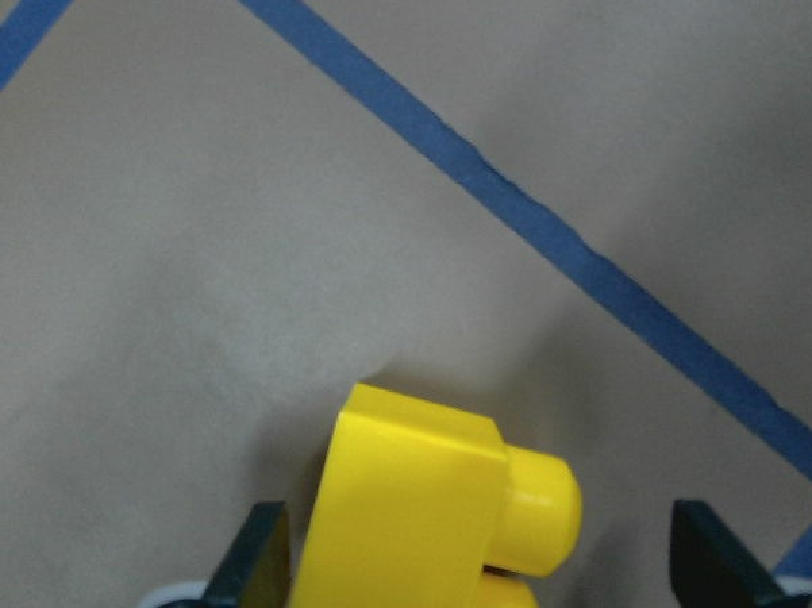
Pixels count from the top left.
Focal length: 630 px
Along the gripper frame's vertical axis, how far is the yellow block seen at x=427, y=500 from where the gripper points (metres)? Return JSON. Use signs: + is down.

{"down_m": -0.016}

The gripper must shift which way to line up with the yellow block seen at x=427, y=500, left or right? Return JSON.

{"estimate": "left"}

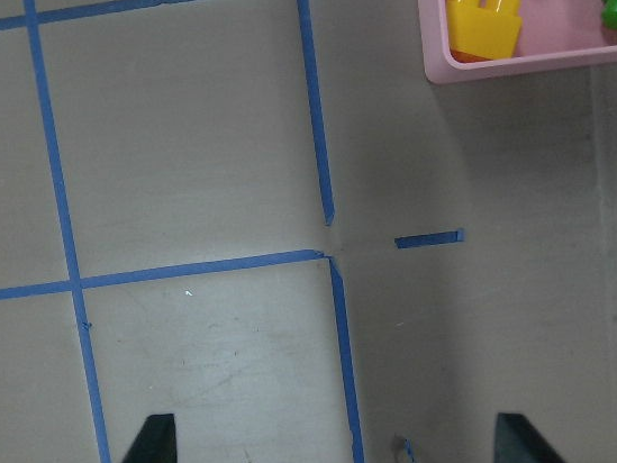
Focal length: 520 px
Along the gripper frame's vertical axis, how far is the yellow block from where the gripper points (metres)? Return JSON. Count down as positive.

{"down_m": -0.190}

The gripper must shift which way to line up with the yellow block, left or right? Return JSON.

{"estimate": "right"}

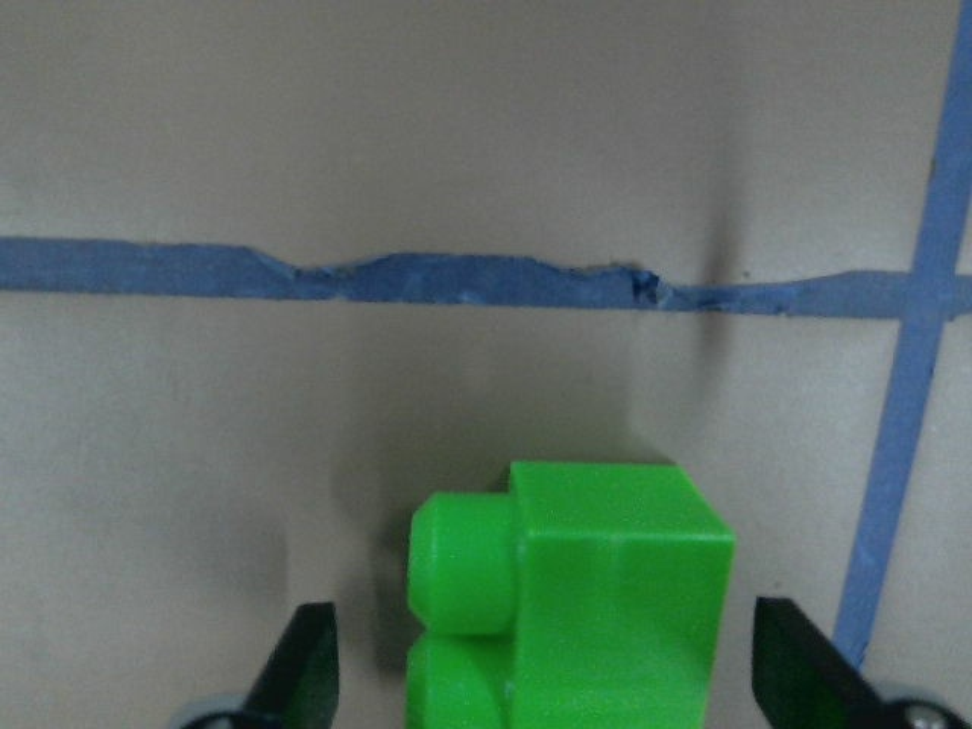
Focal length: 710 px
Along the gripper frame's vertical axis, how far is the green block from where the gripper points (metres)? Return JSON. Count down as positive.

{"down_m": -0.022}

